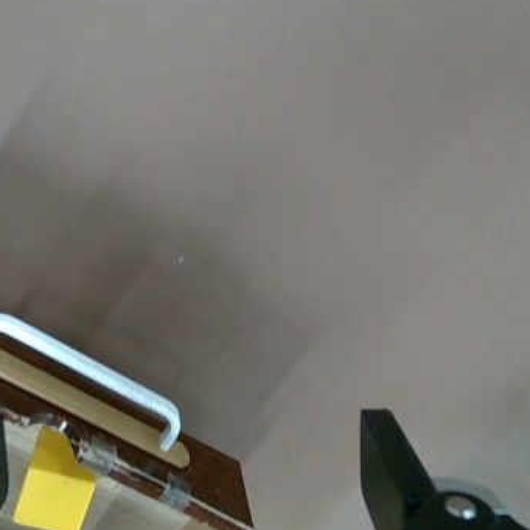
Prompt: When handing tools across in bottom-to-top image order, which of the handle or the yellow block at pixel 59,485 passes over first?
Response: the yellow block

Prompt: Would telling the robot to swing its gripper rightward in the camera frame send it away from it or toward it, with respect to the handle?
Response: away from it

